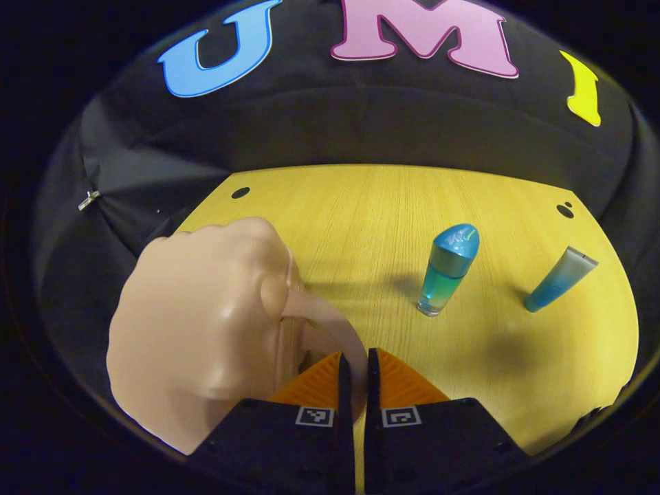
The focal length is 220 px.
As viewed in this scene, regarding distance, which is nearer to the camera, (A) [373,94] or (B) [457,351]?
(B) [457,351]

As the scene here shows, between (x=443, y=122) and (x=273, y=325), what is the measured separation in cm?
49.5

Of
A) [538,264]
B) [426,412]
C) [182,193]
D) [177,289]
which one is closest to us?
[426,412]

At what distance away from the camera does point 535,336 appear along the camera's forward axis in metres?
0.174

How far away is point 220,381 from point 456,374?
0.783ft

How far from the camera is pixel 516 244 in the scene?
285mm

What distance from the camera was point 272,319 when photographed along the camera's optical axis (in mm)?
133

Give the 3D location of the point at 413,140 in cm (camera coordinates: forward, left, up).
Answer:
(42.0, -17.6, 27.5)

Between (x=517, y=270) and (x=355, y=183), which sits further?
(x=355, y=183)

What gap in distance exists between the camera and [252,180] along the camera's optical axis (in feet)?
2.067

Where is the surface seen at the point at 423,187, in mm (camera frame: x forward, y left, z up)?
(440, -198, 151)

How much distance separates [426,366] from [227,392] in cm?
21.4

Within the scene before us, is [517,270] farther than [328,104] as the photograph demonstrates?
No

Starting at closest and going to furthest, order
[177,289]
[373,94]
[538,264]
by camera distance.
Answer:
1. [177,289]
2. [538,264]
3. [373,94]

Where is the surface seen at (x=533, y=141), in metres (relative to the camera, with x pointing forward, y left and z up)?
(0.289, -0.453, 0.296)

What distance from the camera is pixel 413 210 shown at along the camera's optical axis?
1.295ft

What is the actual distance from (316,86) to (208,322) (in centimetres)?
46.9

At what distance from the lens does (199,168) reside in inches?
24.69

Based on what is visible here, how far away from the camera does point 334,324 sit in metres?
0.135

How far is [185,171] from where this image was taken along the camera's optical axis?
2.056 ft

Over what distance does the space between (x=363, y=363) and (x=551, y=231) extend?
470 millimetres

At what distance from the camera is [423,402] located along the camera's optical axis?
64mm

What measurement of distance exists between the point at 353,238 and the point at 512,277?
0.272 meters
